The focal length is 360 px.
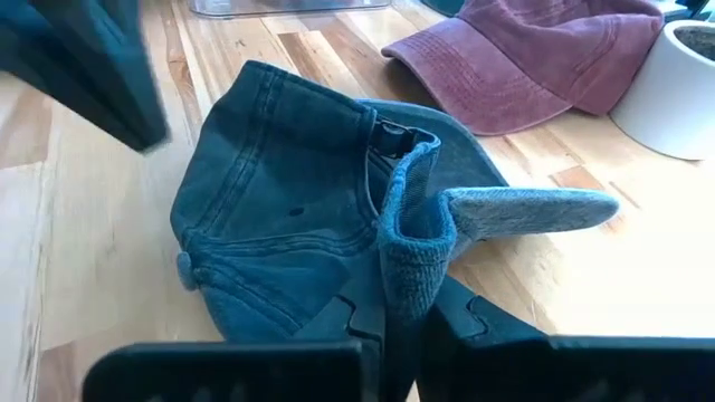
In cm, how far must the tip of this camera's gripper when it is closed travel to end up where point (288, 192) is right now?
7.7

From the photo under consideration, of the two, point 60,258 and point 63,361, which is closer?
point 63,361

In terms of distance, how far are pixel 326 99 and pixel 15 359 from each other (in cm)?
17.3

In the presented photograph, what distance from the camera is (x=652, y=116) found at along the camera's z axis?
29.5cm

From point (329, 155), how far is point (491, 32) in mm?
211

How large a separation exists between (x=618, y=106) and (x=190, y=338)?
373 mm

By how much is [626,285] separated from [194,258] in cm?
23.6

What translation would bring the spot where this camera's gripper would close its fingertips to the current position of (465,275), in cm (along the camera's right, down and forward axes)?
(4.7, 2.4, 9.6)

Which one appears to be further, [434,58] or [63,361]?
[434,58]

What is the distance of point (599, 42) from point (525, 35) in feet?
0.19

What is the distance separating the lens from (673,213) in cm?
25.7

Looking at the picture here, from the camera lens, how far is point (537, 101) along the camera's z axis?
29.6 centimetres

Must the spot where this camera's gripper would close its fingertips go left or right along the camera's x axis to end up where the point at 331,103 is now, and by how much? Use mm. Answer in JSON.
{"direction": "left", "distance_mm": 25}

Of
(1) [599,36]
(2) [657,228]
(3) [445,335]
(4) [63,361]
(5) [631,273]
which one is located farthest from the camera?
(1) [599,36]

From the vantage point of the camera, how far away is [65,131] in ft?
0.79

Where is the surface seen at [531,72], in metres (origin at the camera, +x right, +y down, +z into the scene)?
(0.135, -0.104, 0.290)

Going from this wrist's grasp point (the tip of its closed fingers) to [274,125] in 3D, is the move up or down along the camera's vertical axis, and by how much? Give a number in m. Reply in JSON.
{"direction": "up", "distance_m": 0.054}

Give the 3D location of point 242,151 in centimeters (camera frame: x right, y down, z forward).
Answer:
(-5.8, -2.4, 17.3)

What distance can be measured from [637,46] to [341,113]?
0.27 metres

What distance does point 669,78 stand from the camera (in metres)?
0.28

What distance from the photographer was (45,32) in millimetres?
125

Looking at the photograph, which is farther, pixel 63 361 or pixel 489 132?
pixel 489 132

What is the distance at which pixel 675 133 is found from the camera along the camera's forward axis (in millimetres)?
290

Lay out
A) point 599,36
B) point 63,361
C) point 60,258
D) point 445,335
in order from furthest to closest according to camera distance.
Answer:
point 599,36 → point 60,258 → point 63,361 → point 445,335

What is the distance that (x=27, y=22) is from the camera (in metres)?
0.12

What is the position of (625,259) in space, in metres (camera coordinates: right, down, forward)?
(0.164, 0.037, 0.226)

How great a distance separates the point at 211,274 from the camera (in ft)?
0.48
